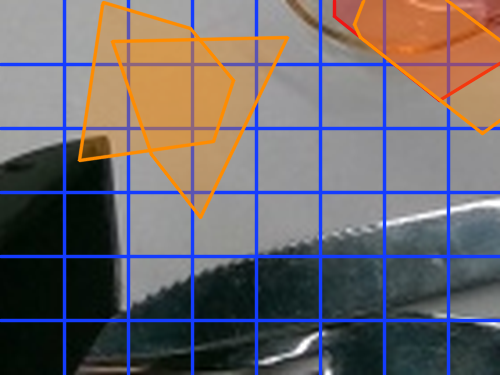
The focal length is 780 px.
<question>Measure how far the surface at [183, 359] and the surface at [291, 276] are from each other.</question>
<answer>2.1 cm</answer>
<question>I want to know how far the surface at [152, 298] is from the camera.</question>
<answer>13.5 cm</answer>
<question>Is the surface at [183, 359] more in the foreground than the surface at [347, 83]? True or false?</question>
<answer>true</answer>
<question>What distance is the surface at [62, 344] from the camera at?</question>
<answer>8.0 cm</answer>
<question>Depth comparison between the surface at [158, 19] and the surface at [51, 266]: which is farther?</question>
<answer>the surface at [158, 19]</answer>
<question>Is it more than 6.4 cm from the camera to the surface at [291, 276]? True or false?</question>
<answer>true</answer>
